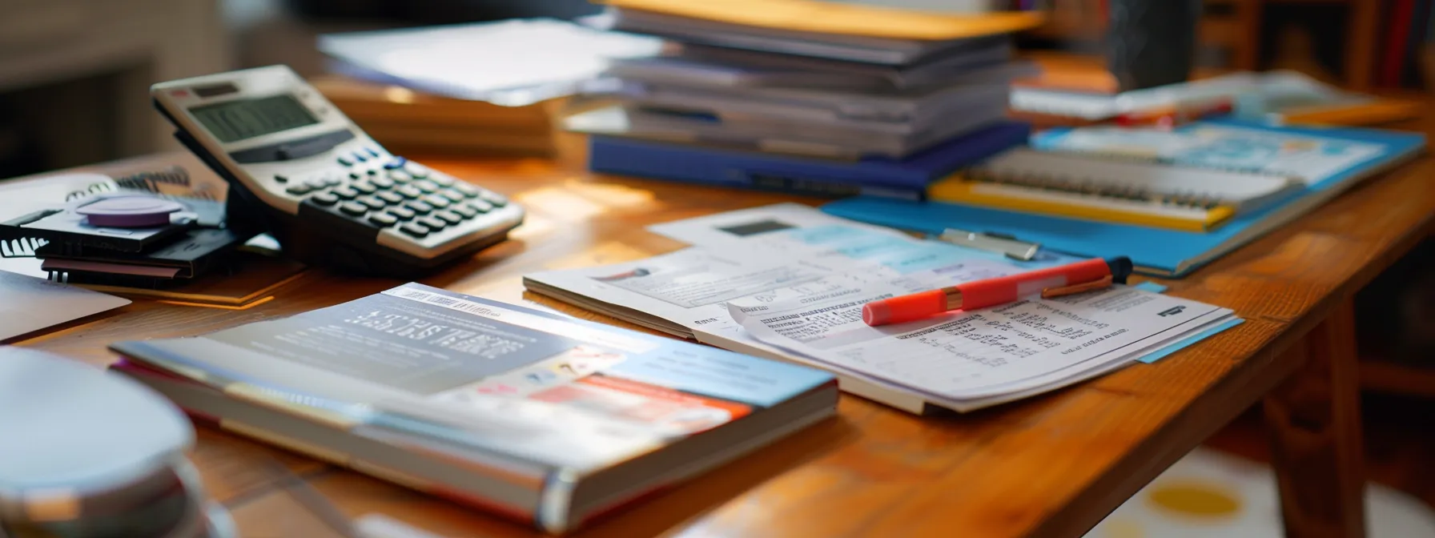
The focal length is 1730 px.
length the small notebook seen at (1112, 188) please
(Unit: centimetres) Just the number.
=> 20.1
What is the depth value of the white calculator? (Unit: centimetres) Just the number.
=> 81.8
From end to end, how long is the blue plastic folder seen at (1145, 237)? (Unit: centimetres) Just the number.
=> 31.5
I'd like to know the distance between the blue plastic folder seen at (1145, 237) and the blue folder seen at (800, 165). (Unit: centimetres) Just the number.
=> 21.7
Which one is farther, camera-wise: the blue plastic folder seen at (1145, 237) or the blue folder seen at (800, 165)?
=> blue folder
